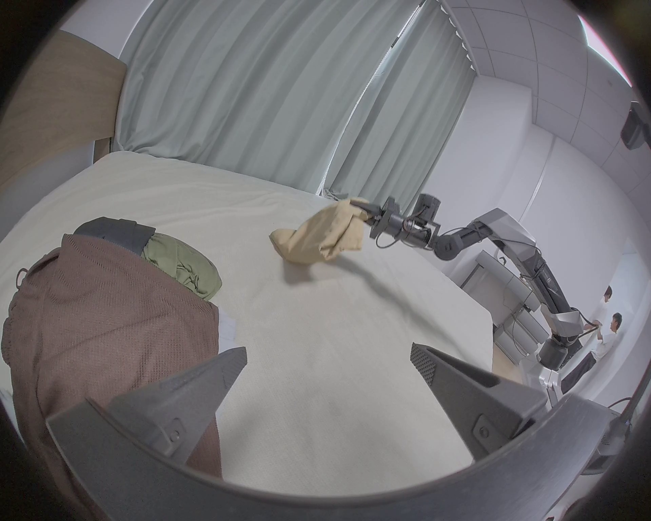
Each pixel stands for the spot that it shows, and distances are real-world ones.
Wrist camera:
Based on this photo, what's the distance between the spot at pixel column 171, row 204 and the spot at pixel column 412, row 381? -> ~676 mm
quick check: the spot at pixel column 171, row 204 or the spot at pixel column 384, row 138 closer to cam? -> the spot at pixel column 171, row 204
How much distance lies between the spot at pixel column 409, row 229 and the spot at pixel column 194, row 358, point to point? -> ~453 mm
From where the camera stands, is the spot at pixel column 412, row 381 or the spot at pixel column 194, row 358 closer? -> the spot at pixel column 194, row 358
